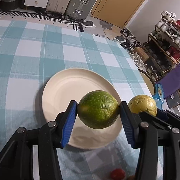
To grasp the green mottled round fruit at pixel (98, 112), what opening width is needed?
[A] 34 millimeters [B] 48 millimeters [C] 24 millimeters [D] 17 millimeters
[B]

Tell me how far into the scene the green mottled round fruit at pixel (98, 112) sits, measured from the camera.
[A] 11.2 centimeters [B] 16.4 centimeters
[A]

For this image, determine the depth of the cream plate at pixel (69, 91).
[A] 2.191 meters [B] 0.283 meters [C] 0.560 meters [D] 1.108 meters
[B]

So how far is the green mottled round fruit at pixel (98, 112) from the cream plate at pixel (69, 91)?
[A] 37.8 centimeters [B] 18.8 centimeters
[B]

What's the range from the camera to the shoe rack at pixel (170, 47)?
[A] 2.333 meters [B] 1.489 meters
[B]

